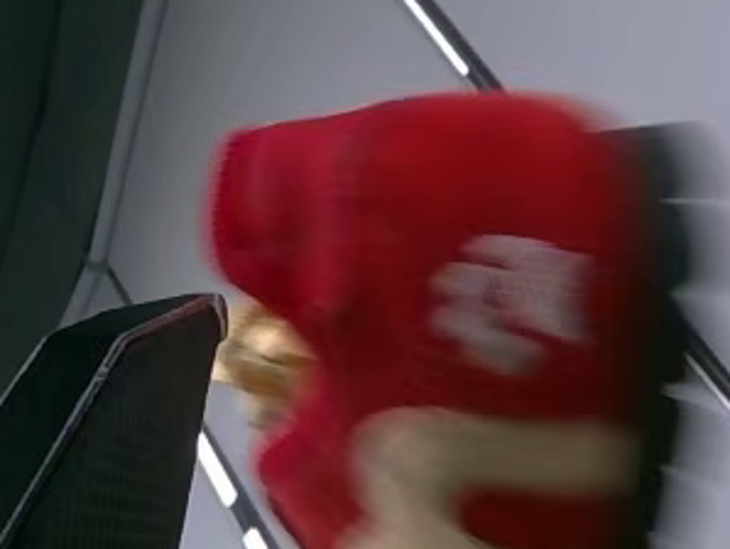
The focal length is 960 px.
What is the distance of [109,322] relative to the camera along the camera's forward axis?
89 mm

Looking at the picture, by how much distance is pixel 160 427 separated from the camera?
8.9cm

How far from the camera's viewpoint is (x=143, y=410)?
8.4 centimetres

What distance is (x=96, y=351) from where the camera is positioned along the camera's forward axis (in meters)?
0.08

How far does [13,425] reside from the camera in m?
0.07

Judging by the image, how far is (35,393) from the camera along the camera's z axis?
78 mm

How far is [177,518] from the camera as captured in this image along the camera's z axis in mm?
95

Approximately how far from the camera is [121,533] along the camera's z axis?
80 mm

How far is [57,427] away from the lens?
2.86 inches
